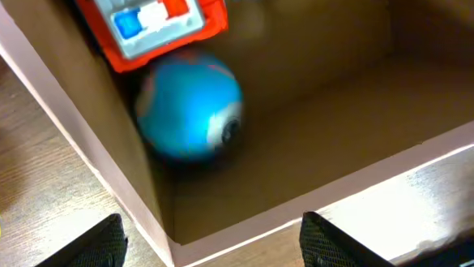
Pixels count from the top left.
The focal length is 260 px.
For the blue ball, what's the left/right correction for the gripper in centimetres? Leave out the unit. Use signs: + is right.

-1.3

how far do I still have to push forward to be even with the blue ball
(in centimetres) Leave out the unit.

5.3

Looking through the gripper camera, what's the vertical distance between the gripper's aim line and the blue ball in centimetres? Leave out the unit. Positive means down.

-2.8

